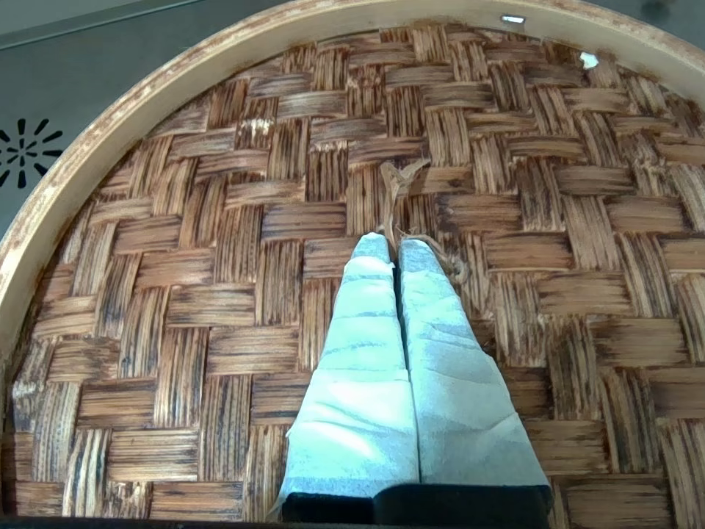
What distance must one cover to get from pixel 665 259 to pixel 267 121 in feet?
0.456

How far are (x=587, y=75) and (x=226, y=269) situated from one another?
0.481 ft

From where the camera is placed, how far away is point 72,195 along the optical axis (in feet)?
0.550

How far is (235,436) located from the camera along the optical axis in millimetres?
128

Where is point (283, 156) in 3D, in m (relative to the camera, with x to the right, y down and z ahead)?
(-0.024, -0.038, 0.168)

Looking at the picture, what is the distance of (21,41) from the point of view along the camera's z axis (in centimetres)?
51.3

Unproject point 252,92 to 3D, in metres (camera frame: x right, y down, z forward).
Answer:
(-0.039, -0.067, 0.186)

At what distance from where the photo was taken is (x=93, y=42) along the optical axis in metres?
0.505

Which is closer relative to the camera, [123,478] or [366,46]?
[123,478]

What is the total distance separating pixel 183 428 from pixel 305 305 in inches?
1.89

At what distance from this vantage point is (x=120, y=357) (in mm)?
141

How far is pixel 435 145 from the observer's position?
164 mm

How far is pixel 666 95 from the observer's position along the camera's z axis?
16.6 centimetres

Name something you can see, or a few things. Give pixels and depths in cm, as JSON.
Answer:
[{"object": "lid", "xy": [541, 220], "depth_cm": 14.7}]

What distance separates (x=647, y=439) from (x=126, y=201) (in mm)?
176

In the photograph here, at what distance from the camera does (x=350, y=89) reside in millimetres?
181

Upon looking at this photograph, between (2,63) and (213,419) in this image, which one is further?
(2,63)
